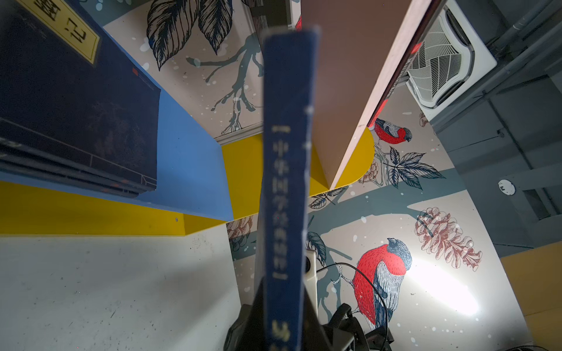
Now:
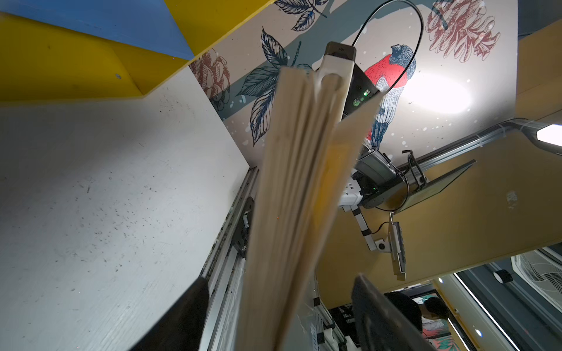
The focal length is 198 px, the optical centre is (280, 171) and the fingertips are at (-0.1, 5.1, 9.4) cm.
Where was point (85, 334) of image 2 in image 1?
out of view
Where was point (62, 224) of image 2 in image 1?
[80, 346]
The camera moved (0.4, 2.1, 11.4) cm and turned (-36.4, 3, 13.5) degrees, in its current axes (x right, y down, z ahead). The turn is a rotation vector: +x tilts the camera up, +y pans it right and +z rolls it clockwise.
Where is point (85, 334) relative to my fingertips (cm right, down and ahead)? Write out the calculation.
Same point in image 1: out of view, so can't triangulate
Depth by eye ≈ 20.0 cm
Right of the camera ≈ -19.8 cm
Down from the camera ≈ 15.5 cm
From the fingertips = (right, down, depth) − fingertips = (-19.8, 15.5, 20.0) − (-0.1, 5.1, 9.4) = (-19.7, 10.4, 10.6) cm
Between the fingers? no
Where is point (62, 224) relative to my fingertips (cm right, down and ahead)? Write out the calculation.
Same point in image 1: (80, 346)
Lens distortion: small, but non-square pixels can throw off triangulation
Depth by eye ≈ 21.7 cm
Right of the camera ≈ -23.9 cm
Down from the camera ≈ 5.5 cm
From the fingertips = (right, down, depth) − fingertips = (-23.9, 5.5, 21.7) − (-0.1, 5.1, 9.4) = (-23.8, 0.4, 12.3) cm
Between the fingers? no
